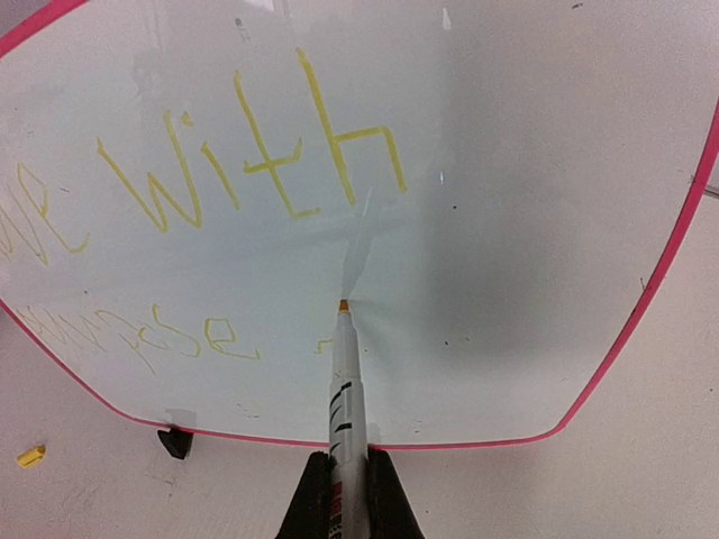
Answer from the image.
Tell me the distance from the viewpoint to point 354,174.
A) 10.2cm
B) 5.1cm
A
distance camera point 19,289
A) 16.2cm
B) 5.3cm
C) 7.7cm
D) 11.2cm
A
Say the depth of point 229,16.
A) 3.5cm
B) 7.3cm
B
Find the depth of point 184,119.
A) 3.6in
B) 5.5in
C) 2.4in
A
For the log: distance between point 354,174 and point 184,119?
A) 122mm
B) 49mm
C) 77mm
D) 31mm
B
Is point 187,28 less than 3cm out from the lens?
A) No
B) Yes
A
